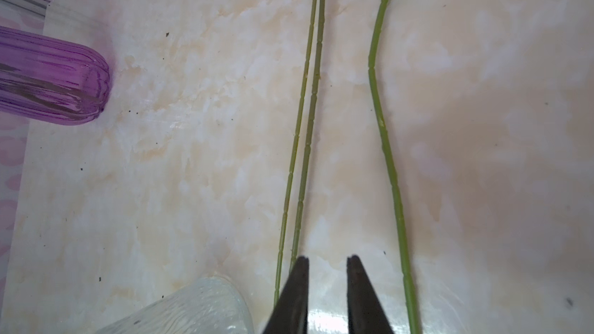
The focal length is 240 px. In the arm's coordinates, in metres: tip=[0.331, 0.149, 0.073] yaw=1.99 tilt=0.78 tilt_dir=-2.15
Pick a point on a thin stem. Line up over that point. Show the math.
Thin stem: at (321, 4)
Where the gripper would land: (371, 235)
Gap right in the image ≈ -0.032 m
Gap up in the image ≈ 0.159 m
Image right, in the arm's axes = (cos(yaw), sin(yaw)) = (cos(1.99), sin(1.99)) = (-0.407, 0.913)
Image up, in the arm's axes = (-sin(yaw), cos(yaw)) = (-0.913, -0.407)
Move = gap right × image right + gap up × image up = -0.032 × (-0.407, 0.913) + 0.159 × (-0.913, -0.407) = (-0.132, -0.094) m
Target = tip + move = (0.331, 0.149) + (-0.132, -0.094) = (0.199, 0.055) m
Length of the move = √((-0.132)² + (-0.094)²) = 0.162 m
Lined up before moving (within 0.02 m)? 0.162 ≥ 0.02, so no
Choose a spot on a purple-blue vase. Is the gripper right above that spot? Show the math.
Purple-blue vase: at (47, 75)
Where the gripper would land: (371, 235)
Gap right in the image ≈ -0.367 m
Gap up in the image ≈ 0.148 m
Image right, in the arm's axes = (cos(yaw), sin(yaw)) = (cos(1.99), sin(1.99)) = (-0.407, 0.913)
Image up, in the arm's axes = (-sin(yaw), cos(yaw)) = (-0.913, -0.407)
Move = gap right × image right + gap up × image up = -0.367 × (-0.407, 0.913) + 0.148 × (-0.913, -0.407) = (0.014, -0.395) m
Target = tip + move = (0.331, 0.149) + (0.014, -0.395) = (0.345, -0.246) m
Length of the move = √(0.014² + (-0.395)²) = 0.395 m
Lined up (within 0.02 m)? 0.395 ≥ 0.02, so no
